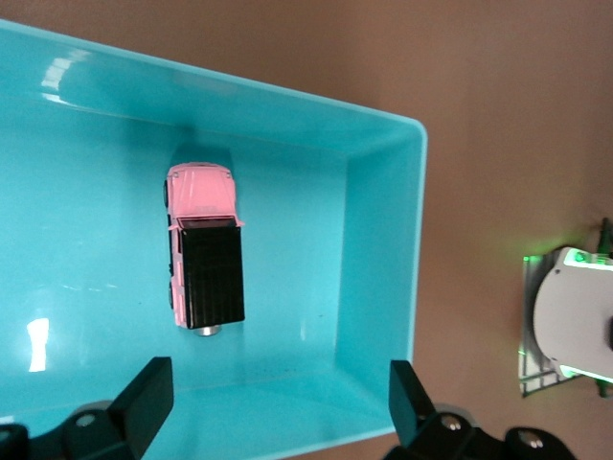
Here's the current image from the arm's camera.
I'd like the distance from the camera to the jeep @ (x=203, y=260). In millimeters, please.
268
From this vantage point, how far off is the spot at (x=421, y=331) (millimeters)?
426
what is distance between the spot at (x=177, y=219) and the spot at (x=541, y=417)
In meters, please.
0.583
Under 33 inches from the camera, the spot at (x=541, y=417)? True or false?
true
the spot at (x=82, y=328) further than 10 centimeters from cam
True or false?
true
